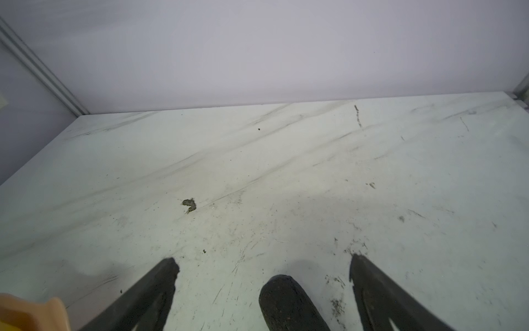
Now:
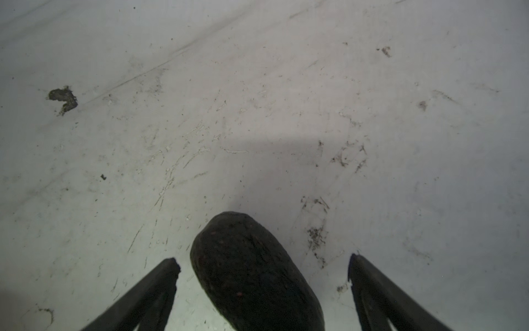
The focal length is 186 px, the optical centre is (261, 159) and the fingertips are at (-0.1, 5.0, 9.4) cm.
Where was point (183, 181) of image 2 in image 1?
[250, 257]
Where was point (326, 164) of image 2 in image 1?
[340, 254]
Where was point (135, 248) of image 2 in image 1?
[217, 301]
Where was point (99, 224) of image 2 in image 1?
[198, 281]
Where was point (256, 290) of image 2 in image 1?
[298, 319]
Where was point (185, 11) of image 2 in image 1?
[256, 162]
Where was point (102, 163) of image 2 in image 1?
[204, 242]
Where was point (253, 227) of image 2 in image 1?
[295, 283]
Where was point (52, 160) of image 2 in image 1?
[178, 239]
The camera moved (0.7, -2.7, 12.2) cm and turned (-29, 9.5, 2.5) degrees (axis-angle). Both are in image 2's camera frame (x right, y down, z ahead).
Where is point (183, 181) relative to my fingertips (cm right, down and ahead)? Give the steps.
Match in image 1: (250, 257)
Lens distortion: small
Without the rotation = (250, 257) rotated by (29, -9.5, -2.5) degrees = (223, 157)
Shift in x = 223 - 183 = 40 px
Pixels from centre = 223 - 261 = -38 px
Depth = (focal length * move right - pixels from centre * move ahead) / shift = (186 * 0.7 - (-38) * 12.2) / 40 = (130.2 - (-463.6)) / 40 = 593.8 / 40 = 14.8 cm
Right of the camera ~ -6.2 cm
Down from the camera ~ 1.6 cm
From the fingertips = (right, down, depth) - fingertips = (-6.2, 1.6, 14.8) - (-0.1, 5.0, 9.4) = (-6.1, -3.4, 5.4) cm
Between the fingers? no
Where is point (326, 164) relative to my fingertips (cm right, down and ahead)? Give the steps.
Match in image 1: (340, 254)
Lens distortion: small
Without the rotation = (340, 254) rotated by (29, -9.5, -2.5) degrees = (301, 148)
Shift in x = 301 - 326 = -25 px
Pixels from centre = 301 - 261 = 40 px
Depth = (focal length * move right - pixels from centre * move ahead) / shift = (186 * 0.7 - 40 * 12.2) / (-25) = (130.2 - 488) / (-25) = -357.8 / (-25) = 14.3 cm
Right of the camera = (x - centre x) * depth / focal length = (326 - 261) * 14.3 / 186 = 5.0 cm
Down from the camera = (y - centre y) * depth / focal length = (164 - 159) * 14.3 / 186 = 0.4 cm
From the fingertips = (right, down, depth) - fingertips = (5.0, 0.4, 14.3) - (-0.1, 5.0, 9.4) = (5.1, -4.6, 4.9) cm
Between the fingers? no
